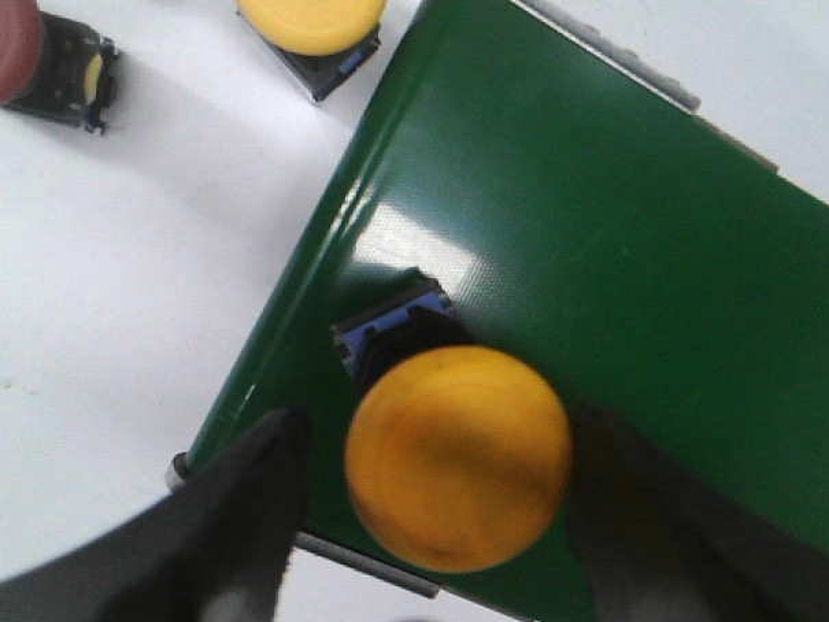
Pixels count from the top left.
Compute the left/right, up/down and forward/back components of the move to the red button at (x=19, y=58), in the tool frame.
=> 0.094 meters left, 0.069 meters up and 0.068 meters forward.
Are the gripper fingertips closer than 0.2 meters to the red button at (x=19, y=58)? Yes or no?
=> Yes.
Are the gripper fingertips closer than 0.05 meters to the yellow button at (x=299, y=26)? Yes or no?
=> No.
